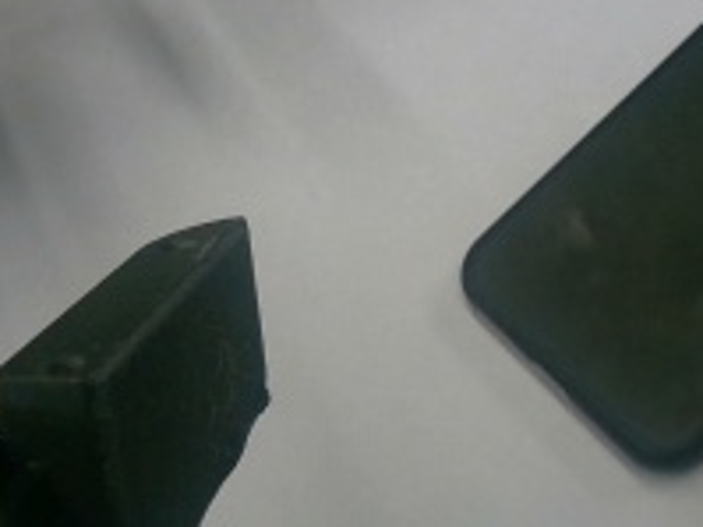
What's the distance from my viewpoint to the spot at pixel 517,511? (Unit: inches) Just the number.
7
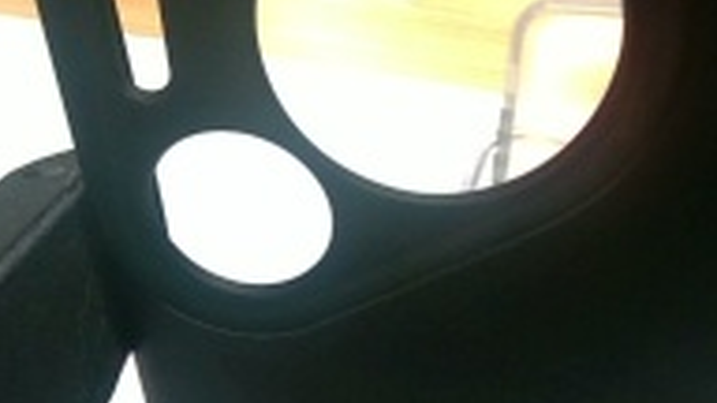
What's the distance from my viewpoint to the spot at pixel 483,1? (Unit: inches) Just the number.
16
